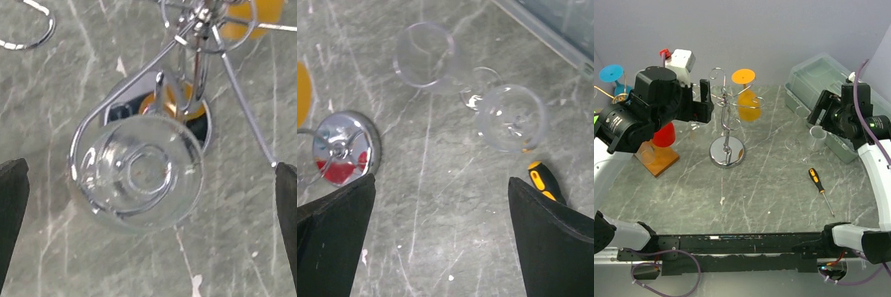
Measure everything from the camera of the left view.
Prompt: distance from camera to the spot at pixel (281, 169)?
(A) 138 millimetres (B) 19 millimetres (C) 36 millimetres (D) 71 millimetres
Response: A

Prompt: depth from camera for the spot at pixel (77, 27)
(A) 300 millimetres (B) 575 millimetres
Response: B

Prompt: Tell me how far into the scene the spot at pixel (237, 268) sits, measured from the camera.
(A) 538 millimetres (B) 141 millimetres (C) 1050 millimetres (D) 275 millimetres
Response: A

Prompt: Which is at less depth: the spot at pixel (251, 248) or the spot at pixel (124, 126)?
(A) the spot at pixel (124, 126) (B) the spot at pixel (251, 248)
Response: A

